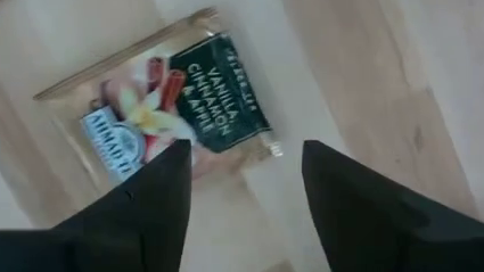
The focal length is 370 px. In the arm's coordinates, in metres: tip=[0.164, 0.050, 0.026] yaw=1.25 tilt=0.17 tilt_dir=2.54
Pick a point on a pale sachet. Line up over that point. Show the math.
Pale sachet: at (167, 107)
Spot straight below the gripper: (234, 118)
Offset right in the image ≈ -0.027 m
Offset up in the image ≈ 0.004 m
Image right, in the arm's axes = (cos(yaw), sin(yaw)) = (cos(1.25), sin(1.25)) = (0.315, 0.949)
Image up, in the arm's axes = (-sin(yaw), cos(yaw)) = (-0.949, 0.315)
Move = offset right × image right + offset up × image up = -0.027 × (0.315, 0.949) + 0.004 × (-0.949, 0.315) = (-0.012, -0.024) m
New position = tip + move = (0.164, 0.050) + (-0.012, -0.024) = (0.152, 0.026) m
Distance to move = √((-0.012)² + (-0.024)²) = 0.027 m
Lined up already (within 0.02 m)? 0.027 ≥ 0.02, so no
